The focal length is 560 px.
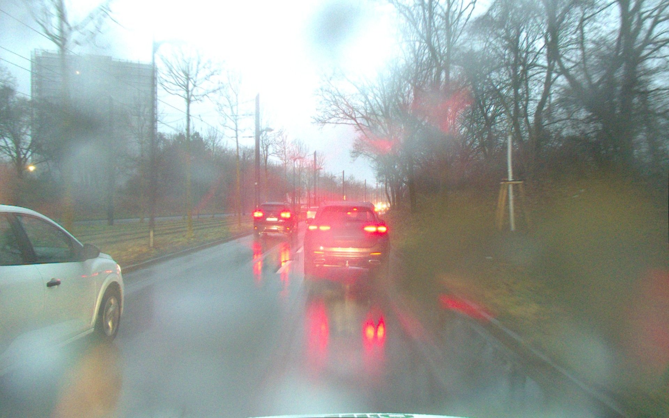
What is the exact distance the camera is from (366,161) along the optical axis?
1126 centimetres

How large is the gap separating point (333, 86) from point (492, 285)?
92.0 feet

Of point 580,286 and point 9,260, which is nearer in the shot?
point 9,260

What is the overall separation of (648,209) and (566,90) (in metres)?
3.40

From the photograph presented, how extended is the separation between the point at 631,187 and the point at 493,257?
4.24m

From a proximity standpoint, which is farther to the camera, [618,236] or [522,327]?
[618,236]

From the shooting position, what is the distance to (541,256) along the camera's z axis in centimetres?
1138

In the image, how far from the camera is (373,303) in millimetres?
11144

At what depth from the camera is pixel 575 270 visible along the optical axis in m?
9.99

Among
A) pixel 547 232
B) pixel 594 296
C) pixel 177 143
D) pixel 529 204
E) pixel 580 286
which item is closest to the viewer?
pixel 594 296

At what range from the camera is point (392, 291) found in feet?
36.4

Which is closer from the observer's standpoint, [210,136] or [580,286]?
[580,286]

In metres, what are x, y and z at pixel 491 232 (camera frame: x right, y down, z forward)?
(3.83, 0.64, 14.26)

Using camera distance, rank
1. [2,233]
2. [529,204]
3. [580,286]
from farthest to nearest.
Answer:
[529,204]
[580,286]
[2,233]

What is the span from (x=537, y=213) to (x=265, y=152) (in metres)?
29.5

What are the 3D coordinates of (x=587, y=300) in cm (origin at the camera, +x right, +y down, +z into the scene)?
(345, 126, 783)

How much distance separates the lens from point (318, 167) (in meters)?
11.2

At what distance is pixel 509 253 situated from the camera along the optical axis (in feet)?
41.5

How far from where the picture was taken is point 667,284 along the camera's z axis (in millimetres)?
8157

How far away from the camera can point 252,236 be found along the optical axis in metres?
25.4

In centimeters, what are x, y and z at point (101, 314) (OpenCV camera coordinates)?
(-245, 107, 577)

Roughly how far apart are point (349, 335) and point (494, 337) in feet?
15.2

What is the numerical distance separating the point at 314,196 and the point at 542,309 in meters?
5.31
